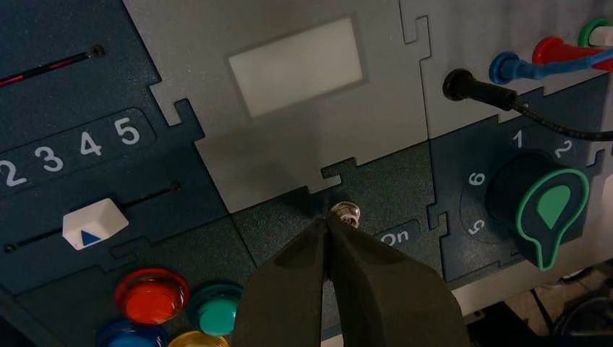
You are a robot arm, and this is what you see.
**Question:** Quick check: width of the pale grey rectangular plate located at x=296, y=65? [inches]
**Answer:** A gripper closing on the pale grey rectangular plate located at x=296, y=65 needs an opening of about 1.0 inches.

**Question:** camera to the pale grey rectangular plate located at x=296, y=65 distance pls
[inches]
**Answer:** Relative to the camera, the pale grey rectangular plate located at x=296, y=65 sits at a depth of 4.8 inches.

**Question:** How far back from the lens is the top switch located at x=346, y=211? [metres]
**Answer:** Measured from the camera, the top switch located at x=346, y=211 is 0.151 metres away.

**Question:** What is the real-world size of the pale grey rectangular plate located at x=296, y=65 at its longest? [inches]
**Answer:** Judging from the image, the pale grey rectangular plate located at x=296, y=65 is about 1.9 inches long.

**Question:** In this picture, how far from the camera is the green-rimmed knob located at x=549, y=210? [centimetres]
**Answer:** From the lens, the green-rimmed knob located at x=549, y=210 is about 15.5 centimetres away.

